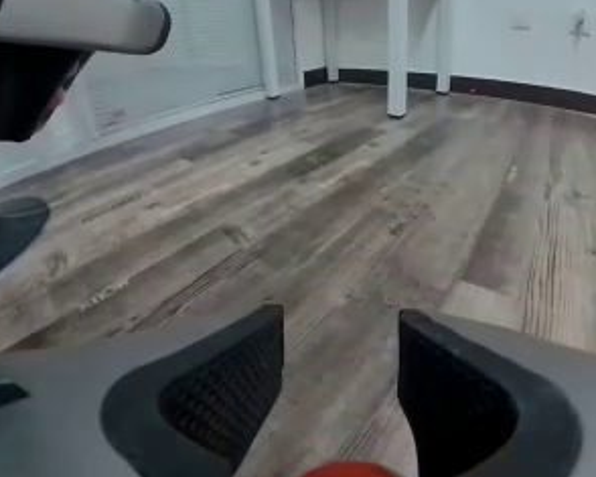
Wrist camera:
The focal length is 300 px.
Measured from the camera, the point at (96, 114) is 38.9 inches away.
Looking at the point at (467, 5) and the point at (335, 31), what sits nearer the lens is the point at (467, 5).
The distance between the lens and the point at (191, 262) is 19.1 inches.
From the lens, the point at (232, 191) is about 26.0 inches away.
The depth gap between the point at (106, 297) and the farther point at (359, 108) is 26.8 inches.
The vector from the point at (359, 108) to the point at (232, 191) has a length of 28.5 inches.
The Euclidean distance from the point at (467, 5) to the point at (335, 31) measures 30.4 inches.
